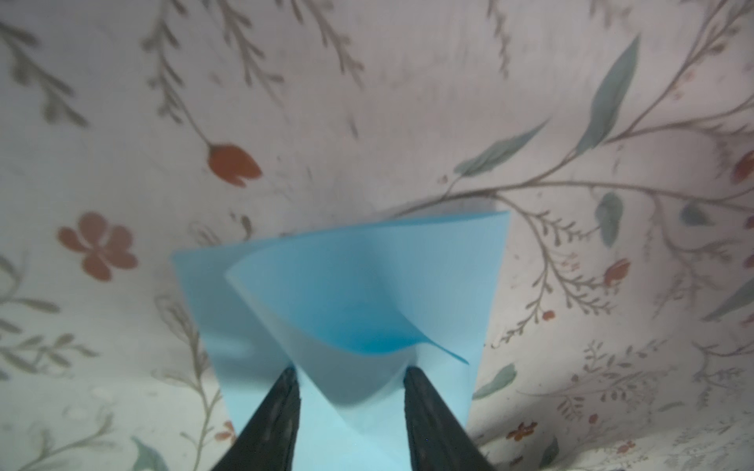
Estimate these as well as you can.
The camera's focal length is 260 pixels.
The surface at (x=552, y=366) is 0 mm above the work surface.
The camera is 69 mm above the work surface.
